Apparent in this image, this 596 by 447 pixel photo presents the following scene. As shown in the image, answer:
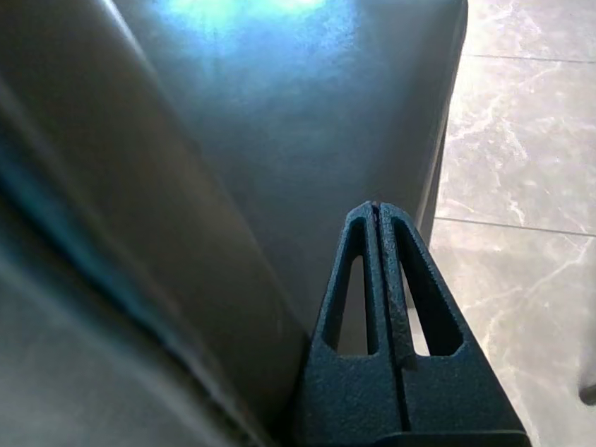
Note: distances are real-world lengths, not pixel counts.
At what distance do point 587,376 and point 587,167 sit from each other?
50.8cm

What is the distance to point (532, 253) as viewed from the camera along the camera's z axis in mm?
865

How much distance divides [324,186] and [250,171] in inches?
1.64

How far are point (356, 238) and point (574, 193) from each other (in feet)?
3.34

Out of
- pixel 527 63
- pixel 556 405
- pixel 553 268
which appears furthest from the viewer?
pixel 527 63

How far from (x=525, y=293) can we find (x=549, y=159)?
0.38 metres

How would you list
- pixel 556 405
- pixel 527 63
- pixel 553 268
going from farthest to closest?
pixel 527 63 → pixel 553 268 → pixel 556 405

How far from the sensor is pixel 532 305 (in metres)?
0.80

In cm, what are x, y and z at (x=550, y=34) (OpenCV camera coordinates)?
(76.0, -57.1, 130.4)

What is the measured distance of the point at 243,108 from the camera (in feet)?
0.94

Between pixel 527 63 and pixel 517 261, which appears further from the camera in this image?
pixel 527 63

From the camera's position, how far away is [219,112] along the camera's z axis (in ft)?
0.94

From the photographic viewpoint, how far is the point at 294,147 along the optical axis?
25.9 cm

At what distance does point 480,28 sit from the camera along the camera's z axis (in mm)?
1361

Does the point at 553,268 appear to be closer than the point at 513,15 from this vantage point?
Yes

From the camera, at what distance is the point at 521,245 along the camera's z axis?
88.0 cm

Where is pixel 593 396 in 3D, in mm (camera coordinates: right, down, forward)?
(464, 272, 658)

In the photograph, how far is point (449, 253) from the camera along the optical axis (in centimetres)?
89.3

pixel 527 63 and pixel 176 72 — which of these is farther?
pixel 527 63

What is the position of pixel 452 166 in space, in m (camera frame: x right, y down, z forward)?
(0.361, -0.134, 1.029)

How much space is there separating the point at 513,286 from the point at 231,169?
74.8 centimetres

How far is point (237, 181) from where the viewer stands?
0.24m

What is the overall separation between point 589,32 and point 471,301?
1.02m
